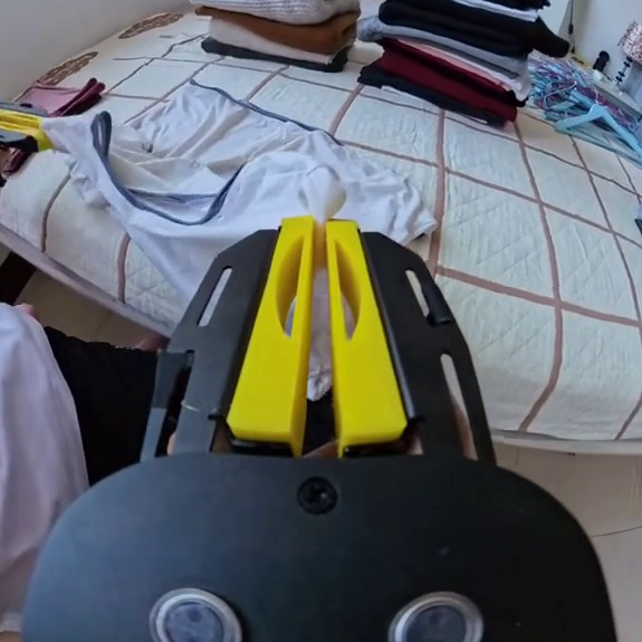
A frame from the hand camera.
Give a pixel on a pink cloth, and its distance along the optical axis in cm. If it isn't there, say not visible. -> (61, 98), 40.3 cm
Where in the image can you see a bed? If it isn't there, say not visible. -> (504, 285)
